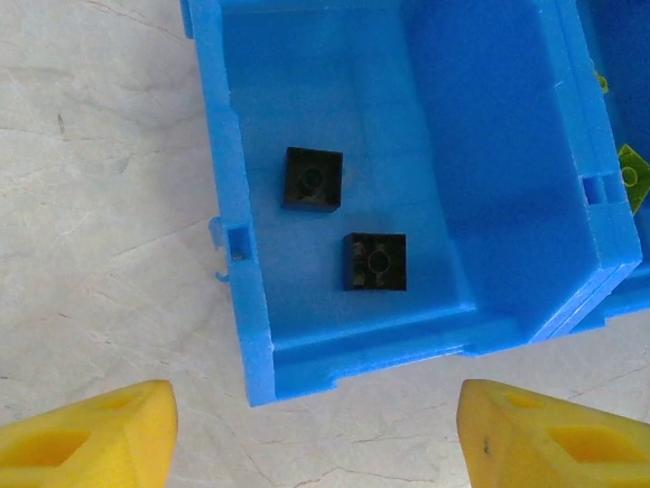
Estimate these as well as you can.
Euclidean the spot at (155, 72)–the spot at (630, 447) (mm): 276
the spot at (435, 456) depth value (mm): 266
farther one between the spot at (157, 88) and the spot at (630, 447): spot at (157, 88)
